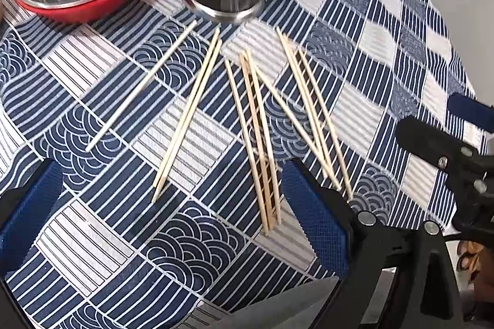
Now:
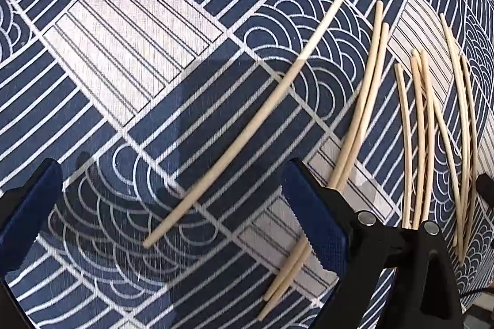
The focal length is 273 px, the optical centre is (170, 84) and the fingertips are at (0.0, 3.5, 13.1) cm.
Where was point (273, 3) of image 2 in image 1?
[150, 40]
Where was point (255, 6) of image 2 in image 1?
[140, 42]
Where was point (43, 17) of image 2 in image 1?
[42, 53]
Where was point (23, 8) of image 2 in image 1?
[31, 48]
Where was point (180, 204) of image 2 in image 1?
[101, 129]
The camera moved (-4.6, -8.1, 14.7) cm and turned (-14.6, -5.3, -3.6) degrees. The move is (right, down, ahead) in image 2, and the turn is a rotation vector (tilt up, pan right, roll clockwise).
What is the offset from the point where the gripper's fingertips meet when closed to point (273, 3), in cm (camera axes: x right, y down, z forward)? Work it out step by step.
Match in image 1: (150, 40)
Lens distortion: too large to triangulate
Estimated depth ~ 13.6 cm
Right of the camera ~ 5.6 cm
Down from the camera ~ -4.4 cm
Offset = (right, down, depth) - fingertips = (5.6, -4.4, 13.6) - (0.0, 3.5, 13.1) = (5.6, -7.9, 0.5) cm
Between the fingers? no
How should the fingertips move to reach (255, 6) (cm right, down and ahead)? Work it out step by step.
Match in image 1: (140, 42)
Lens distortion: small
Without the rotation = (140, 42) rotated by (14.6, 5.3, 3.6) degrees = (169, -35)
Shift in x = 169 - 255 = -86 px
Pixels from centre = 169 - 170 = -1 px
Depth = (focal length * move right - pixels from centre * move ahead) / shift = (273 * (-4.6) - (-1) * 14.7) / (-86) = (-1255.8 - (-14.7)) / (-86) = -1241.1 / (-86) = 14.4 cm
Right of the camera ~ 4.9 cm
Down from the camera ~ -4.4 cm
Offset = (right, down, depth) - fingertips = (4.9, -4.4, 14.4) - (0.0, 3.5, 13.1) = (4.9, -7.9, 1.3) cm
Between the fingers? no
